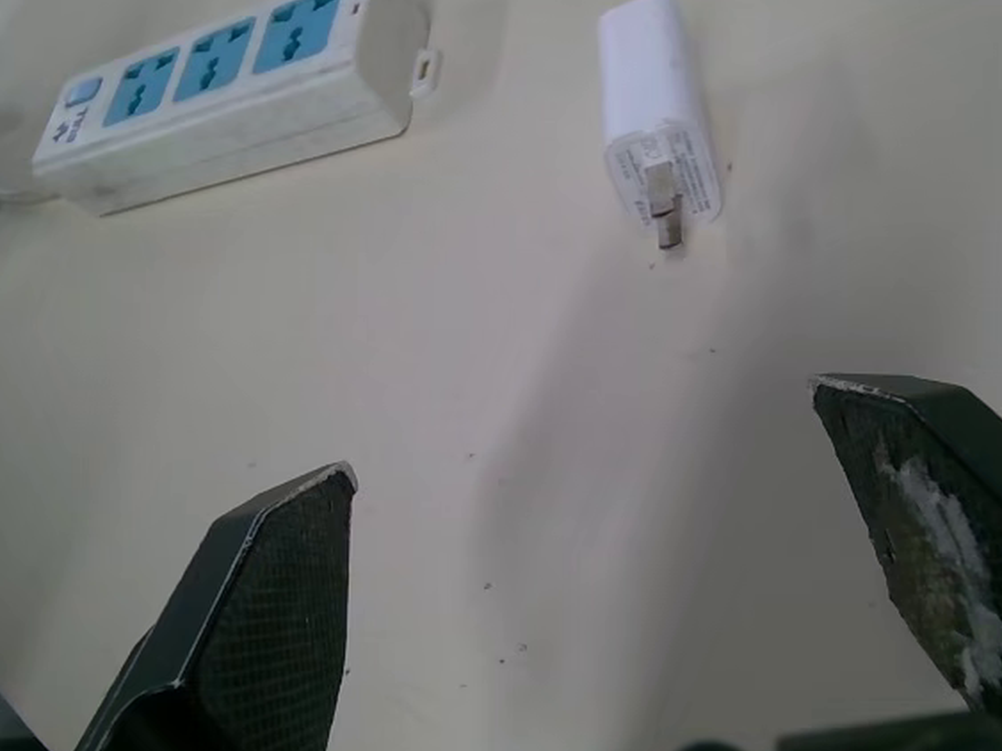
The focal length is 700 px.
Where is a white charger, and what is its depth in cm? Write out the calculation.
Pixel: (659, 148)
Edge pixels: (606, 134), (703, 110)
Size in the image = √((703 - 606)² + (134 - 110)²) = 100 px
Actual size ≈ 2.3 cm
Depth = focal length × actual size / size in the image = 700 × 2.3 / 100 = 16.1 cm
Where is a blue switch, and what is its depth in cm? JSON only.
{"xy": [82, 93], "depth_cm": 27.3}
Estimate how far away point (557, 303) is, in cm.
18.6
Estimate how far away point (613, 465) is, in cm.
16.4
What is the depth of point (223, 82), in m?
0.238
